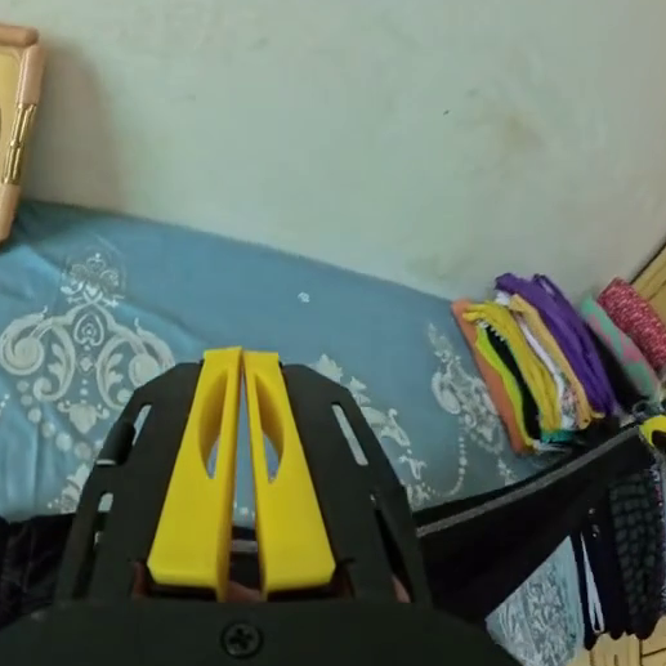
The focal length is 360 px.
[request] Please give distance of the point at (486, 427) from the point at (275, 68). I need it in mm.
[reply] 987 millimeters.
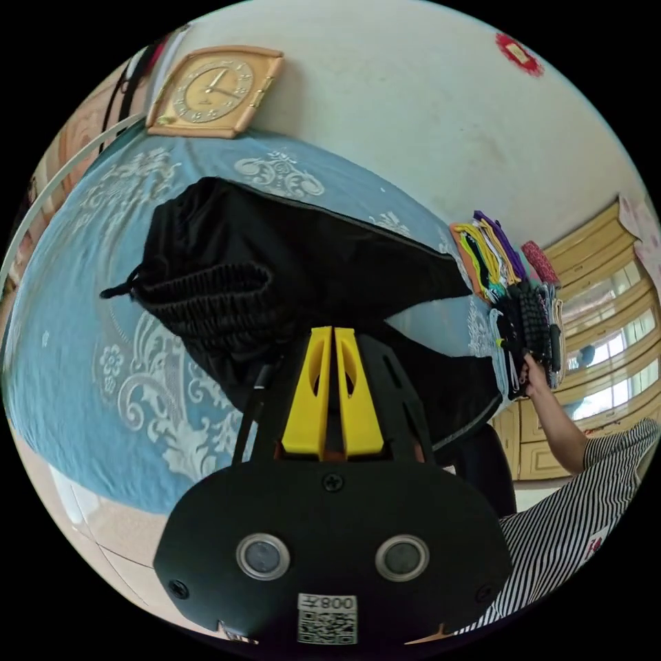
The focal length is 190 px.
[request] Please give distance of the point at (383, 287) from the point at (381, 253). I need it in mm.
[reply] 116 millimeters.
